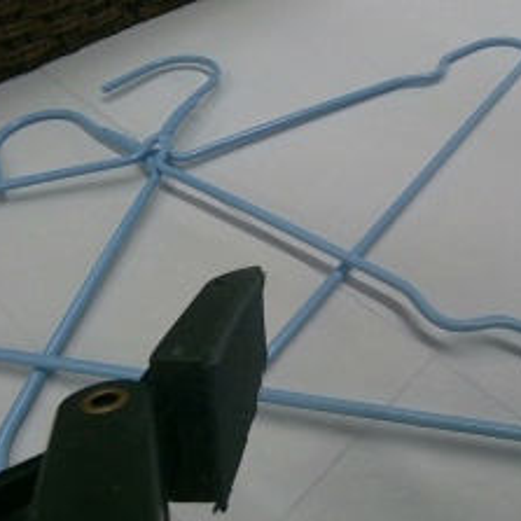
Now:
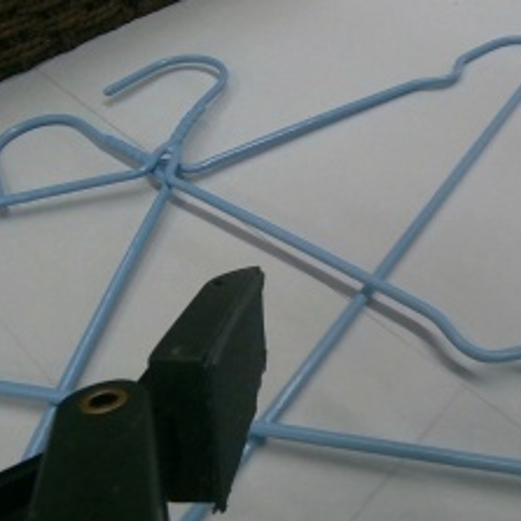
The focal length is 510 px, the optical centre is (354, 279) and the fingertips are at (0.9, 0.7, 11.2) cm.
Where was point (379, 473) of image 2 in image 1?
[349, 433]
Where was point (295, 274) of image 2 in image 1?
[275, 253]
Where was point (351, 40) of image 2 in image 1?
[341, 41]
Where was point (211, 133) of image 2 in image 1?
[202, 125]
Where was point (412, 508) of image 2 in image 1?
[379, 466]
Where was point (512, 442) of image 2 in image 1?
[479, 407]
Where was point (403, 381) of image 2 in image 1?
[375, 351]
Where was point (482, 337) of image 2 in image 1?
[453, 310]
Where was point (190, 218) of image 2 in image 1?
[177, 202]
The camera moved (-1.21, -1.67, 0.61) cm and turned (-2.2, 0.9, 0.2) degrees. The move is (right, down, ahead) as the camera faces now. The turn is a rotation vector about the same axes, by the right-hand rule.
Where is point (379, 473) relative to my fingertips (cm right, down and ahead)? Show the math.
Same point in image 1: (349, 433)
Lens distortion: small
Corrected for the turn = (349, 433) rotated by (2.2, -0.9, -0.2) degrees = (342, 412)
Disparity in y = 412 - 473 = -61 px
Pixels from centre = 412 - 279 = 133 px
Depth = (focal length · move down - pixels from centre · move ahead) / disparity = (510 · (-1.67) - 133 · 0.61) / (-61) = (-851.7 - 81.13) / (-61) = -932.83 / (-61) = 15.3 cm
Right of the camera = (x - centre x) · depth / focal length = (379 - 354) · 15.3 / 510 = 0.8 cm
Down from the camera = (y - centre y) · depth / focal length = (473 - 279) · 15.3 / 510 = 5.8 cm
Offset = (right, down, depth) - fingertips = (0.8, 5.8, 15.3) - (0.9, 0.7, 11.2) = (-0.1, 5.1, 4.1) cm
Is that point where the fingertips would close? no
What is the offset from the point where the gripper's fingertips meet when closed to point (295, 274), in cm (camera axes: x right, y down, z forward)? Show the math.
Same point in image 1: (275, 253)
Lens distortion: small
Corrected for the turn = (275, 253) rotated by (2.2, -0.9, -0.2) degrees = (266, 234)
Disparity in y = 234 - 274 = -40 px
Pixels from centre = 234 - 279 = -45 px
Depth = (focal length · move down - pixels from centre · move ahead) / disparity = (510 · (-1.67) - (-45) · 0.61) / (-40) = (-851.7 - (-27.45)) / (-40) = -824.25 / (-40) = 20.6 cm
Right of the camera = (x - centre x) · depth / focal length = (295 - 354) · 20.6 / 510 = -2.4 cm
Down from the camera = (y - centre y) · depth / focal length = (274 - 279) · 20.6 / 510 = -0.2 cm
Offset = (right, down, depth) - fingertips = (-2.4, -0.2, 20.6) - (0.9, 0.7, 11.2) = (-3.3, -0.9, 9.4) cm
Is that point where the fingertips would close? no
